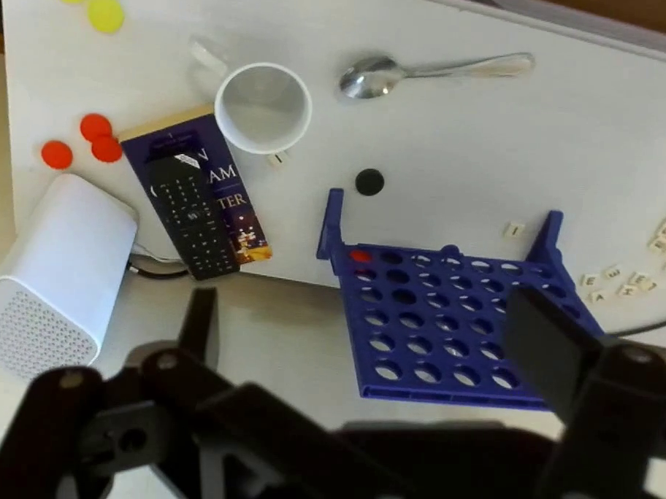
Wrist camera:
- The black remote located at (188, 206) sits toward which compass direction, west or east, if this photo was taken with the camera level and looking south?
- east
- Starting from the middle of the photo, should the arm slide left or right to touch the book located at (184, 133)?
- left
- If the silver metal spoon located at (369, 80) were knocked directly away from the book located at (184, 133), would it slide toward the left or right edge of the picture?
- right
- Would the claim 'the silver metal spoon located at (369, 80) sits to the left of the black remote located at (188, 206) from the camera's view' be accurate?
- no
